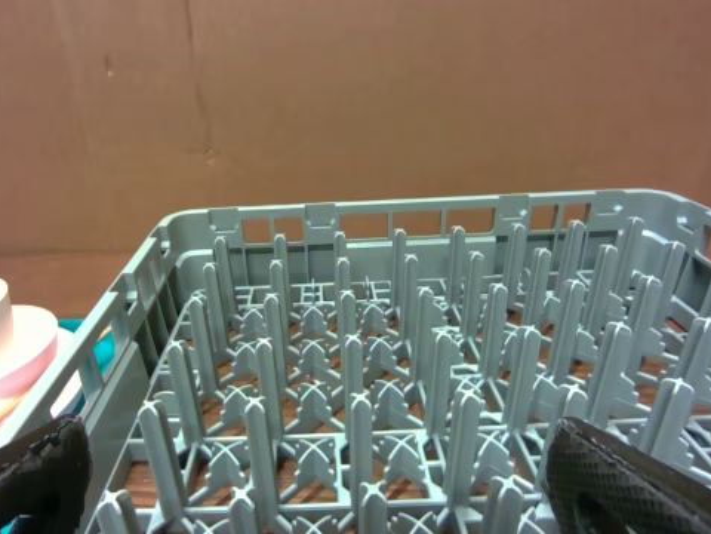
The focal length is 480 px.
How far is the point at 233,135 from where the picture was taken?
0.56 meters

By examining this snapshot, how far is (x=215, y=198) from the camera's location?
23.12 inches

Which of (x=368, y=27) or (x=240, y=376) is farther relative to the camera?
(x=368, y=27)

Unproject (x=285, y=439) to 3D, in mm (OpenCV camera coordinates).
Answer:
(-46, 112, 310)

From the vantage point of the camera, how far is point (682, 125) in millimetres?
587

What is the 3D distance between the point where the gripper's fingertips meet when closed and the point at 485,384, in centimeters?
30.0

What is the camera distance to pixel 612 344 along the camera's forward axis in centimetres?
30.4

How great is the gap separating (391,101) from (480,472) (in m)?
0.41

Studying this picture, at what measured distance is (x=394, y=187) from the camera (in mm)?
597

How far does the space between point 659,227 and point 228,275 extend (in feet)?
1.37

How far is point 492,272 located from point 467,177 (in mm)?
154

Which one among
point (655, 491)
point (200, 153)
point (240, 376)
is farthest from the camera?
point (200, 153)

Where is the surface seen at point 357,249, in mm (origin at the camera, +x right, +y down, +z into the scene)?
(1, -17, 482)

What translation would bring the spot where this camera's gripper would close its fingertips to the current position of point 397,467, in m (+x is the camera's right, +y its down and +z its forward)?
(0.033, 0.088, 0.200)

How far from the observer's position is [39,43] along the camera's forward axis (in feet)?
1.63

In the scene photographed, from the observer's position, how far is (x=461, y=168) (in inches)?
23.27

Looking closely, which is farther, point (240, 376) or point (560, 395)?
point (240, 376)

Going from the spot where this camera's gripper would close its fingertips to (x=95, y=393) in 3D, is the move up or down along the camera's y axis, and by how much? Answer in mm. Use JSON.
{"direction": "down", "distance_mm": 40}

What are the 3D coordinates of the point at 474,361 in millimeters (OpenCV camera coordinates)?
(98, 78, 410)

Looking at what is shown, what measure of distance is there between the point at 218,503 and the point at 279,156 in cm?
39.7

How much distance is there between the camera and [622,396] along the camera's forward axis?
0.35 metres

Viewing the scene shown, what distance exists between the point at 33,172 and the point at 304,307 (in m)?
0.39

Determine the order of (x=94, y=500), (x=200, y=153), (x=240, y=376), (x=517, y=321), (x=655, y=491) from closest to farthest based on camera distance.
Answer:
(x=655, y=491) → (x=94, y=500) → (x=240, y=376) → (x=517, y=321) → (x=200, y=153)

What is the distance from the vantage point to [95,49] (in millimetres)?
503

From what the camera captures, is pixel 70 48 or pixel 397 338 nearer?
pixel 397 338

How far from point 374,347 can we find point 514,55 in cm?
36.6

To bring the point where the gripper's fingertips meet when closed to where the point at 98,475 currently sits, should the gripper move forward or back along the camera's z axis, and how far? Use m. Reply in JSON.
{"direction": "forward", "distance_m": 0.169}
